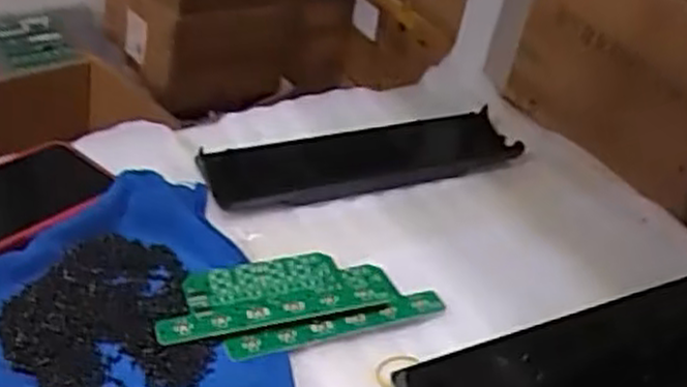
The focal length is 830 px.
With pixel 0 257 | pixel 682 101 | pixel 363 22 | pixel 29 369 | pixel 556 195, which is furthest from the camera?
pixel 363 22

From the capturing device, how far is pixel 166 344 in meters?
0.454

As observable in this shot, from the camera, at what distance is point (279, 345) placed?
473 mm

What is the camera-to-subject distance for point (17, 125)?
104.2cm

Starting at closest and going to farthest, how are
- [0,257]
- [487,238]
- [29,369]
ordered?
[29,369] → [0,257] → [487,238]

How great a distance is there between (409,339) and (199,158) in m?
0.205

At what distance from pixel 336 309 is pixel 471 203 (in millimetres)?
173

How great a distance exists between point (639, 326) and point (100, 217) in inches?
12.97

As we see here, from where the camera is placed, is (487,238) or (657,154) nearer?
(487,238)

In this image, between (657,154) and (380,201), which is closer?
(380,201)

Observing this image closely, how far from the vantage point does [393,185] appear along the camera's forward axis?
61.3 centimetres

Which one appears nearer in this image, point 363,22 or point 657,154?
point 657,154

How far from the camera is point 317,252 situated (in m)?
0.529

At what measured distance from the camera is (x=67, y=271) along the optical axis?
0.486m

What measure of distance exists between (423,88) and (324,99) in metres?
0.129

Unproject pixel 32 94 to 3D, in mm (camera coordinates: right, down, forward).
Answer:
(-413, -131, 1089)

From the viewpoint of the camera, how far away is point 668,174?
4.731ft

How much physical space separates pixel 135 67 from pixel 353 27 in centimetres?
52.2

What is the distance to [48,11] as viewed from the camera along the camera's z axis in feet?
5.504

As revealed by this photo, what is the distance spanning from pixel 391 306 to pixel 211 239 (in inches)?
4.83

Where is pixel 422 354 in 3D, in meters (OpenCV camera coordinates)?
(0.046, 0.093, 0.482)

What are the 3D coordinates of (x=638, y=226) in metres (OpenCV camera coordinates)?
(0.214, 0.024, 0.615)

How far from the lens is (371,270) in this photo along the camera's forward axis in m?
0.530
